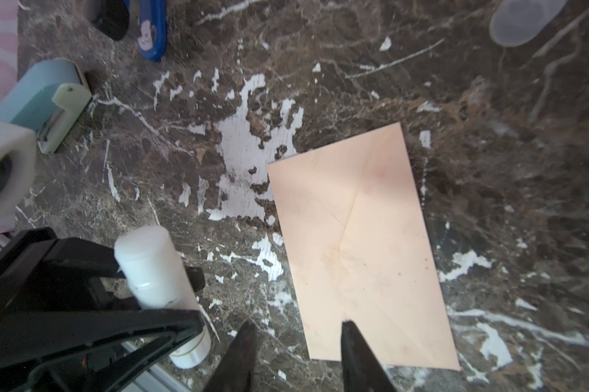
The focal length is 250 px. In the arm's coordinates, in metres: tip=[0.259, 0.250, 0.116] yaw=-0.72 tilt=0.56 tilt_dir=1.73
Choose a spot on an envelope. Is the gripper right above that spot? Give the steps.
Envelope: at (346, 195)
Spot straight below the gripper: (352, 228)
Error right in the image ≈ -0.006 m
Error up in the image ≈ 0.023 m
Image right, in the arm's axes = (cos(yaw), sin(yaw)) = (cos(-0.72), sin(-0.72)) = (0.752, -0.659)
Image up, in the arm's axes = (-sin(yaw), cos(yaw)) = (0.659, 0.752)
Move = error right * image right + error up * image up = -0.006 * (0.752, -0.659) + 0.023 * (0.659, 0.752) = (0.011, 0.021) m
Target = tip + move = (0.259, 0.250) + (0.011, 0.021) = (0.270, 0.271) m
Distance to move = sqrt(0.011^2 + 0.021^2) = 0.024 m
Lined up (within 0.02 m)? 0.024 >= 0.02, so no
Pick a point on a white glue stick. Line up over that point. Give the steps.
White glue stick: at (148, 258)
Spot straight below the gripper: (352, 228)
Error right in the image ≈ -0.069 m
Error up in the image ≈ 0.012 m (measured parallel to the ground, though from here the point appears below the landing spot)
Image right, in the arm's axes = (cos(yaw), sin(yaw)) = (cos(-0.72), sin(-0.72)) = (0.752, -0.659)
Image up, in the arm's axes = (-sin(yaw), cos(yaw)) = (0.659, 0.752)
Move = error right * image right + error up * image up = -0.069 * (0.752, -0.659) + 0.012 * (0.659, 0.752) = (-0.044, 0.054) m
Target = tip + move = (0.259, 0.250) + (-0.044, 0.054) = (0.215, 0.304) m
Distance to move = sqrt((-0.044)^2 + 0.054^2) = 0.070 m
Lined up before moving (within 0.02 m)? 0.070 >= 0.02, so no
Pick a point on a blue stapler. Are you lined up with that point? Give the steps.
Blue stapler: at (44, 105)
Spot straight below the gripper: (352, 228)
Error right in the image ≈ -0.377 m
Error up in the image ≈ 0.103 m
Image right, in the arm's axes = (cos(yaw), sin(yaw)) = (cos(-0.72), sin(-0.72)) = (0.752, -0.659)
Image up, in the arm's axes = (-sin(yaw), cos(yaw)) = (0.659, 0.752)
Move = error right * image right + error up * image up = -0.377 * (0.752, -0.659) + 0.103 * (0.659, 0.752) = (-0.216, 0.326) m
Target = tip + move = (0.259, 0.250) + (-0.216, 0.326) = (0.043, 0.576) m
Distance to move = sqrt((-0.216)^2 + 0.326^2) = 0.391 m
Lined up (within 0.02 m)? 0.391 >= 0.02, so no
